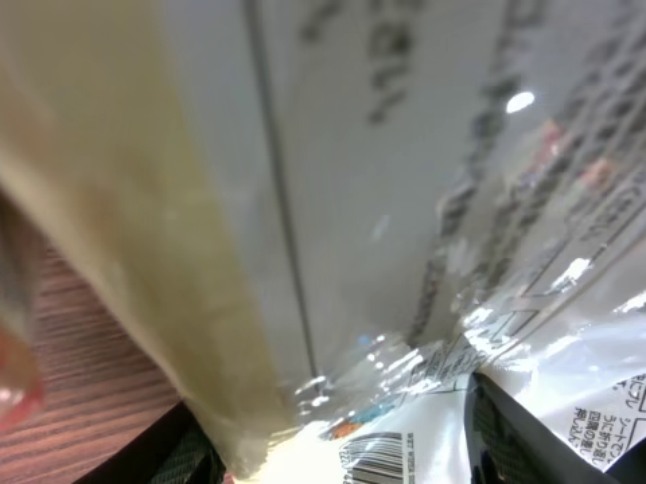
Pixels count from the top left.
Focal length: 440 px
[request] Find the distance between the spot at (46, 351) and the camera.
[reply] 7.1 cm
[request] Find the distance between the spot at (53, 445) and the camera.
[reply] 9.1 cm
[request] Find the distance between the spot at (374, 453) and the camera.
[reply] 11.6 cm
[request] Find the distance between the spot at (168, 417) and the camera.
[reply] 7.4 cm
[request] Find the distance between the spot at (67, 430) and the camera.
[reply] 8.9 cm
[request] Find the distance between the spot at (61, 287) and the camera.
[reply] 6.4 cm
